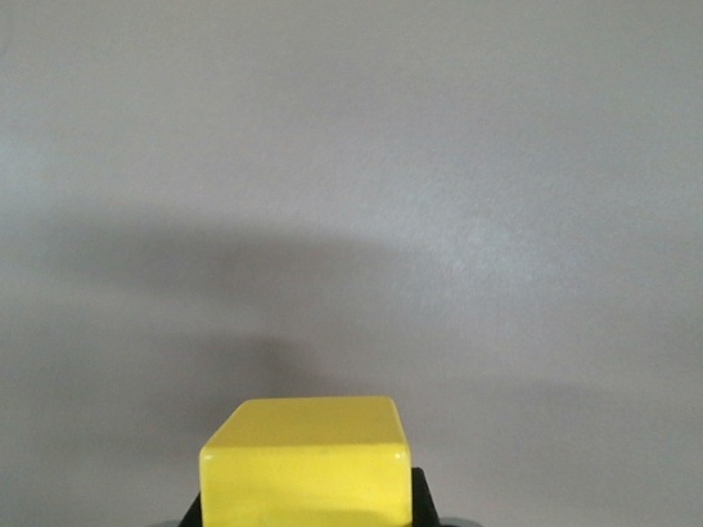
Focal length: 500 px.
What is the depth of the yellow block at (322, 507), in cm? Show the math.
Real span ~ 4.9 cm
Opposite edges: (202, 507), (410, 507)
Apparent span = 410 - 202 = 208 px
Depth = focal length * real span / apparent span = 500 * 4.9 / 208 = 11.8 cm
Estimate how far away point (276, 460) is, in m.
0.116
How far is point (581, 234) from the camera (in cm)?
25.2
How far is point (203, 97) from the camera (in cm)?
24.5
